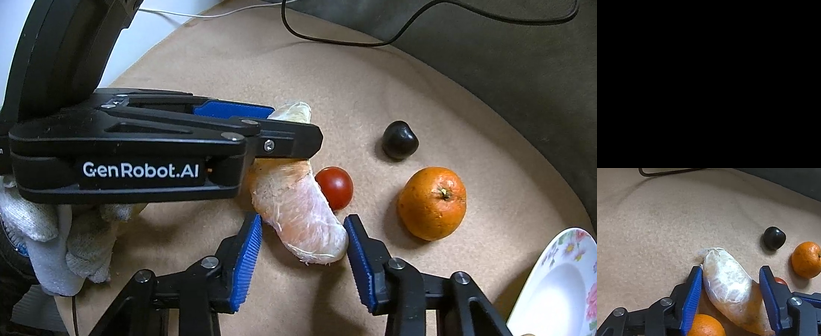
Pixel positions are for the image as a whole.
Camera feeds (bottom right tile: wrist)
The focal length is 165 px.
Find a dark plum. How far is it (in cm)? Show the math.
Position in the image: (774, 238)
Opposite edges: (764, 246), (781, 230)
Size in the image = √((781 - 764)² + (246 - 230)²) = 23 px
Physical size ≈ 2.5 cm
Distance from the camera = focal length × physical size / size in the image = 165 × 2.5 / 23 = 17.9 cm
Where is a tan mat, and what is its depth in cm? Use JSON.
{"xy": [601, 224], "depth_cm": 10.7}
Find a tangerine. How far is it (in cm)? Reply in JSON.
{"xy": [808, 260], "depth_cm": 15.4}
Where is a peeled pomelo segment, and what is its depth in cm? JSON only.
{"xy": [734, 288], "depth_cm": 10.9}
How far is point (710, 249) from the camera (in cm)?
13.1
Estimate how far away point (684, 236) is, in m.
0.138
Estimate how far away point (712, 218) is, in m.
0.161
